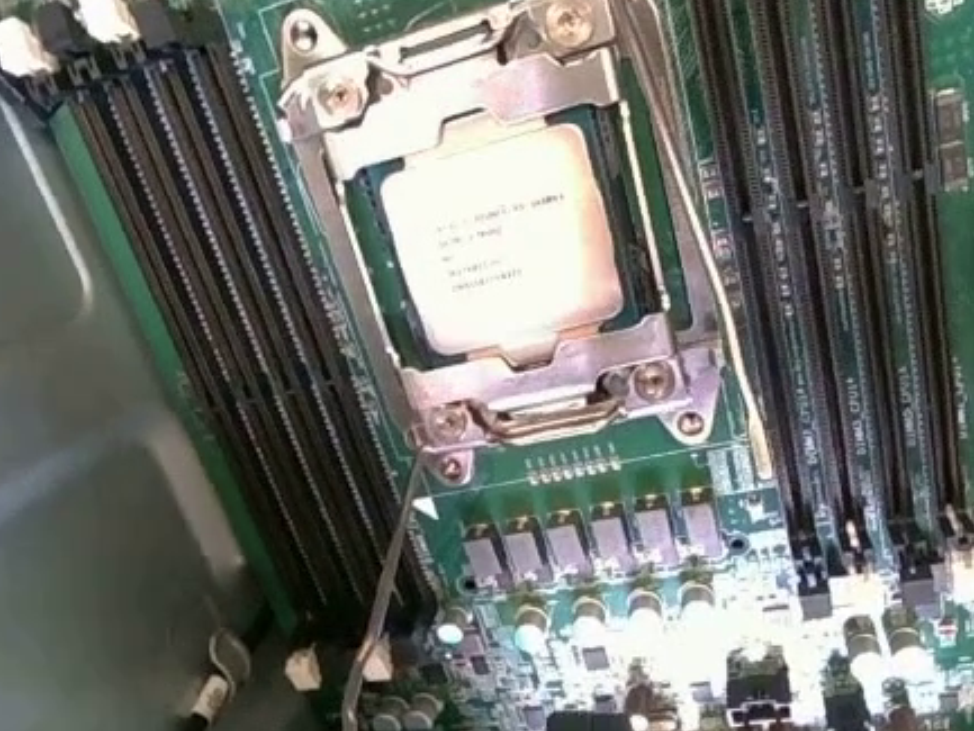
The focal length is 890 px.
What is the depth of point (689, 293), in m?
0.181
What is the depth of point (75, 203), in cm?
19.4
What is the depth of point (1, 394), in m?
0.171
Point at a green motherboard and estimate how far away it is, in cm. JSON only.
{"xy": [927, 32], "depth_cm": 15.5}
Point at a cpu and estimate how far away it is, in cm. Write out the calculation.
Pixel: (491, 235)
Edge pixels: (474, 140), (534, 350)
Apparent size = √((534 - 474)² + (350 - 140)²) = 218 px
True size ≈ 4.3 cm
Distance from the camera = focal length × true size / apparent size = 890 × 4.3 / 218 = 17.6 cm
